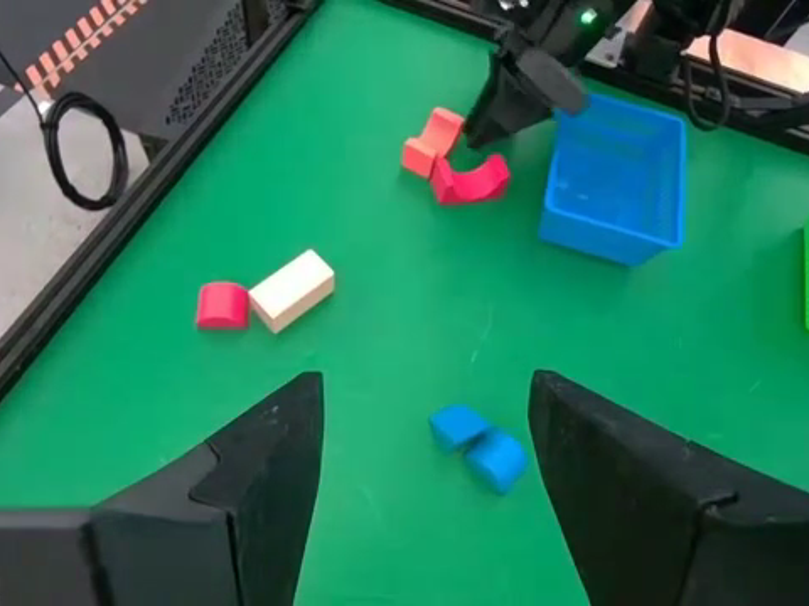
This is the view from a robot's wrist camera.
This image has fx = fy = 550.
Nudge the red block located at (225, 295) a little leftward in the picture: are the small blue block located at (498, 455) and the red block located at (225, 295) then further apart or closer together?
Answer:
further apart
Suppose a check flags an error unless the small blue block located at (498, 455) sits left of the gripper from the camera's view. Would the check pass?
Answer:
no
